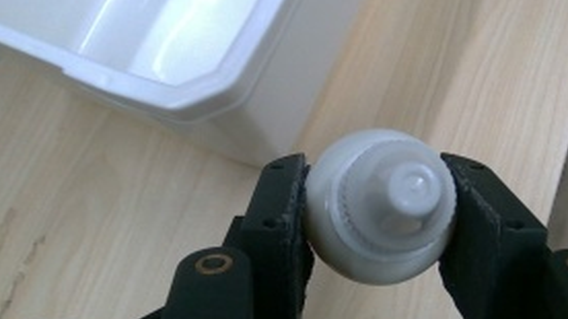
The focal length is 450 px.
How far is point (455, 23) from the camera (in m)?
0.272
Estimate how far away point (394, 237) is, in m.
0.081
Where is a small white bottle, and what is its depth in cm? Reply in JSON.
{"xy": [379, 186], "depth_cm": 7.8}
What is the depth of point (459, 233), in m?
0.089
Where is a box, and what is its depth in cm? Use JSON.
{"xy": [186, 11], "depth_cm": 28.5}
